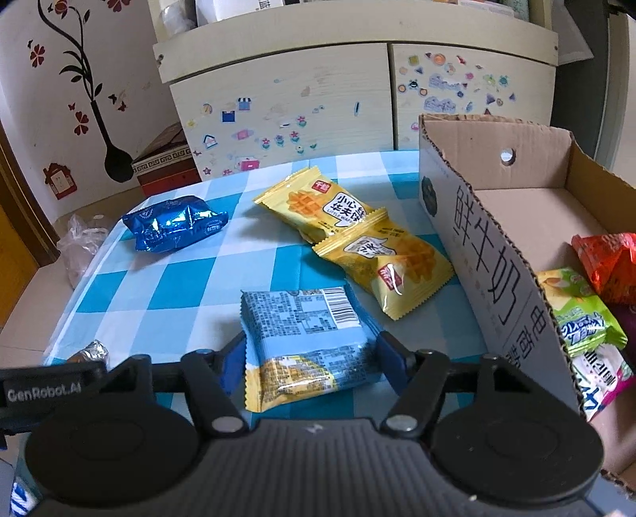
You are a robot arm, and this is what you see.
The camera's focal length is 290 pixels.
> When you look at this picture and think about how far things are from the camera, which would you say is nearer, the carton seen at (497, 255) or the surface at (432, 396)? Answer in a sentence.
Pretty sure it's the surface at (432, 396).
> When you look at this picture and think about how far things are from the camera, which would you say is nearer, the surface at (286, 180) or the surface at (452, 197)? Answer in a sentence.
Pretty sure it's the surface at (452, 197).
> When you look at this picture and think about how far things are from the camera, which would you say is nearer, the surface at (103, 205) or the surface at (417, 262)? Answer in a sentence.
Pretty sure it's the surface at (417, 262).
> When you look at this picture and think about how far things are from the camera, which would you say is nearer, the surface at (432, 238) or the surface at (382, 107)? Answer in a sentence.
Pretty sure it's the surface at (432, 238).
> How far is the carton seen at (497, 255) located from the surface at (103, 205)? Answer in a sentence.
It comes to 1.19 meters.
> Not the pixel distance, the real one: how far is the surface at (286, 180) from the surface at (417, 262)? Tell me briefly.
Best guess: 0.14 meters.
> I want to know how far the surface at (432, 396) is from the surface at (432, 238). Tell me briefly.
Around 0.18 meters, point to point.
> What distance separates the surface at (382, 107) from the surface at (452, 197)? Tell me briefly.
Estimated: 0.20 meters.
